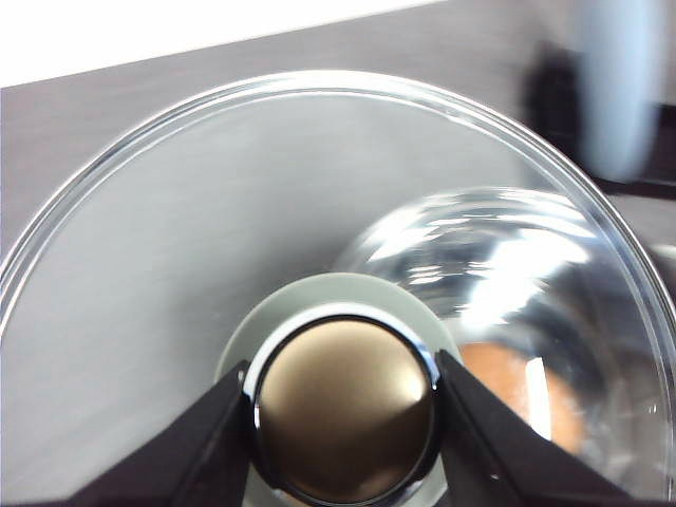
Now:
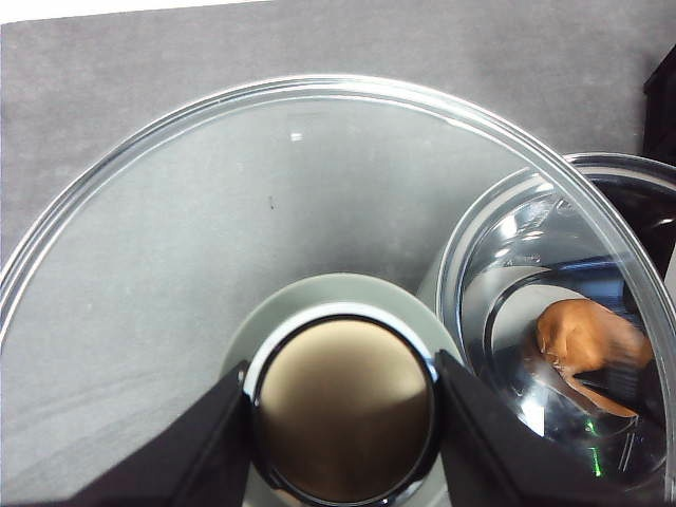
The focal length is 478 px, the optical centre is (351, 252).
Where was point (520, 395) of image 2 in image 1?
hidden
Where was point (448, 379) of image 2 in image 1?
on the gripper
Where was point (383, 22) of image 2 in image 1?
[263, 68]
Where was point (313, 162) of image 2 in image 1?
[200, 223]
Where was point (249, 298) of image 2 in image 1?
[141, 384]
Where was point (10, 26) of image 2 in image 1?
out of view
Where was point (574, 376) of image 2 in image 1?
hidden
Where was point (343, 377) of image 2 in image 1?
moved
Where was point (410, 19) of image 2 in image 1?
[289, 62]
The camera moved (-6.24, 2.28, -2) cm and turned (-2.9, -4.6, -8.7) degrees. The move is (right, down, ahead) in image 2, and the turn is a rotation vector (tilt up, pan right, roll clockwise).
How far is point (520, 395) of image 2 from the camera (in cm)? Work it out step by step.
Match in image 1: hidden, so can't triangulate
Depth ≈ 37.1 cm
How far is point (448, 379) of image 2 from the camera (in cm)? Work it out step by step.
Match in image 1: it moves with the camera, so can't triangulate
Depth ≈ 10.9 cm
